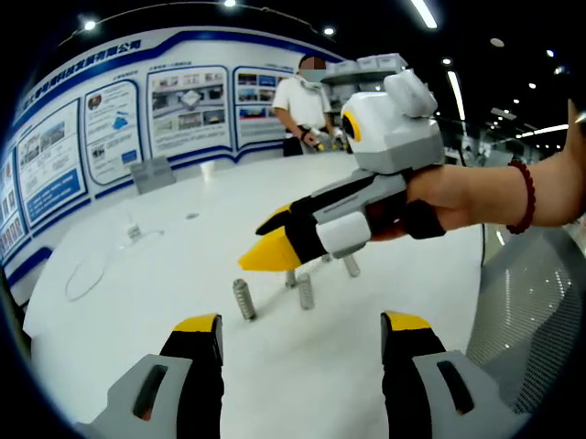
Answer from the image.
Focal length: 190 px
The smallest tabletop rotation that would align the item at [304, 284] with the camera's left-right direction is 85°.
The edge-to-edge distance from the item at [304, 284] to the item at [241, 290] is 53 millimetres.
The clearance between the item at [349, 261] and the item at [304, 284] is 58 millimetres.
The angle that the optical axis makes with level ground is 26°.
